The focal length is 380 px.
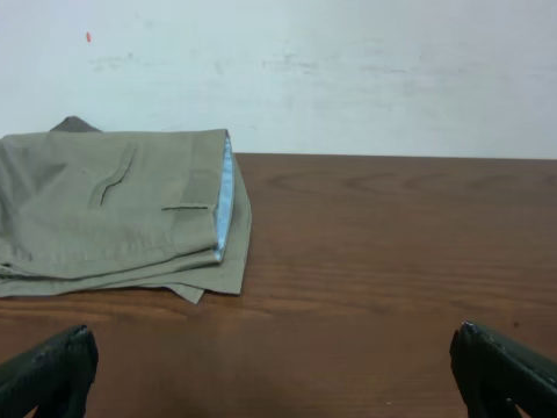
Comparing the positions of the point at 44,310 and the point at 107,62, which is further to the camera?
the point at 107,62

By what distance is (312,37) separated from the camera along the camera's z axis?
1.696ft

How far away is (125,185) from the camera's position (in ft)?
1.290

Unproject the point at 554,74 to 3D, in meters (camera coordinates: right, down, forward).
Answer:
(0.427, -0.208, 0.582)

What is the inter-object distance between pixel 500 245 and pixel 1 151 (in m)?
0.554

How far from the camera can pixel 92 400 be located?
0.249 meters

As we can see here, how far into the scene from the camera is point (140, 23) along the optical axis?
48.6cm

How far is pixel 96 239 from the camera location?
33.5cm

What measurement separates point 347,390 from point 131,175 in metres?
0.300

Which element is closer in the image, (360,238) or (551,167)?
(360,238)

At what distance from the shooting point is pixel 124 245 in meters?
0.333

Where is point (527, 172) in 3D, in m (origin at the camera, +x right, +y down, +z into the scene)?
(0.410, -0.060, 0.620)

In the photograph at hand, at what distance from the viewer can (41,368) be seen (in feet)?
0.242

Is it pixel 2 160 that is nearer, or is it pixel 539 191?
pixel 2 160

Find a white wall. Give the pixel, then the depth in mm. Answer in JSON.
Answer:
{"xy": [366, 70], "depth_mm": 548}

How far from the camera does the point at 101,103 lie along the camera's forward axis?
21.05 inches

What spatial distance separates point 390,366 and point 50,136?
422 millimetres

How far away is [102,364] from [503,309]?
0.345 meters
